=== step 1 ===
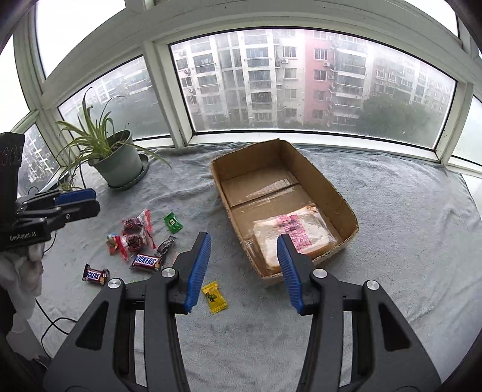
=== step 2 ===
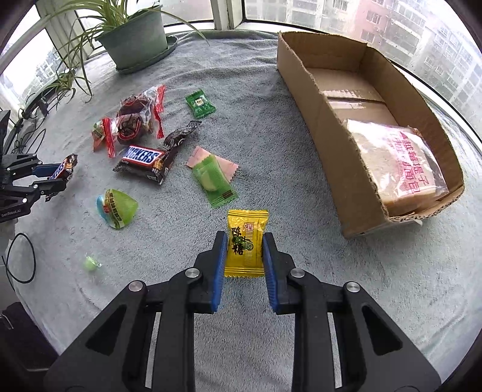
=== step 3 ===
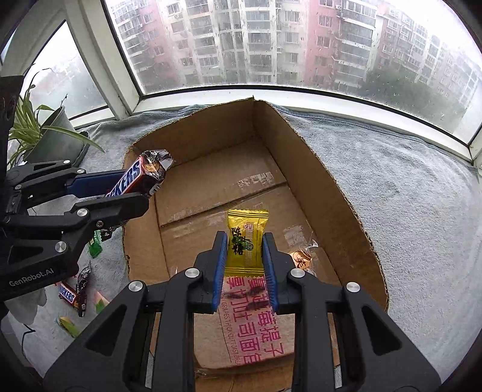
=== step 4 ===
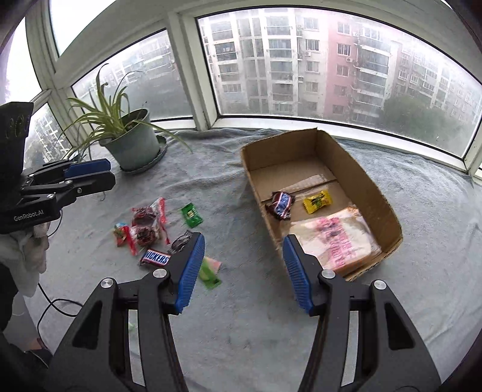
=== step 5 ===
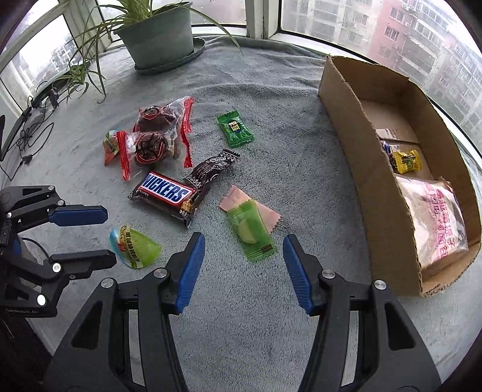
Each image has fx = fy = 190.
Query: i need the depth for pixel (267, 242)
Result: approximately 0.139 m
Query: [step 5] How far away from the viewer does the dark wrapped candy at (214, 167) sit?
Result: approximately 0.157 m
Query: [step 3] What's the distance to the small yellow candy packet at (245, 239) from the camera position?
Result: approximately 0.112 m
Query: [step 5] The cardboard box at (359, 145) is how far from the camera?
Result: approximately 0.136 m
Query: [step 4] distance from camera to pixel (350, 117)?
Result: approximately 0.372 m
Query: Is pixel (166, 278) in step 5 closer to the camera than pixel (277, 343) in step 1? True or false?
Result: true
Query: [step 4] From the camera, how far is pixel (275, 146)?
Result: approximately 0.333 m
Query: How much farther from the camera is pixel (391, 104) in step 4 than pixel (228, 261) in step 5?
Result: 0.159 m
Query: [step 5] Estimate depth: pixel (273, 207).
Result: approximately 0.154 m
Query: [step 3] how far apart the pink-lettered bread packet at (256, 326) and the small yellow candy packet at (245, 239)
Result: approximately 0.064 m
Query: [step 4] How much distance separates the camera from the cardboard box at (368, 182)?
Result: approximately 0.236 m
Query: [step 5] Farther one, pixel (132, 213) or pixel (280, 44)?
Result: pixel (280, 44)
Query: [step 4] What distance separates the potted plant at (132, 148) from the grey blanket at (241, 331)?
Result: approximately 0.412 m
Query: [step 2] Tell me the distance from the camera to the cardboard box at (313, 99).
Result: approximately 0.140 m
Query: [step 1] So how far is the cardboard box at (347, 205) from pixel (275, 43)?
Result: approximately 0.362 m
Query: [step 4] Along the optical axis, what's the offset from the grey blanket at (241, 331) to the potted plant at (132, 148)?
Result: approximately 0.177 m
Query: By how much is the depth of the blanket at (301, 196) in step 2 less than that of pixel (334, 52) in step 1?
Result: 0.134 m
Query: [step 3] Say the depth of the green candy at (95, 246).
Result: approximately 0.183 m
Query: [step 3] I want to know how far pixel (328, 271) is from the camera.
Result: approximately 0.149 m
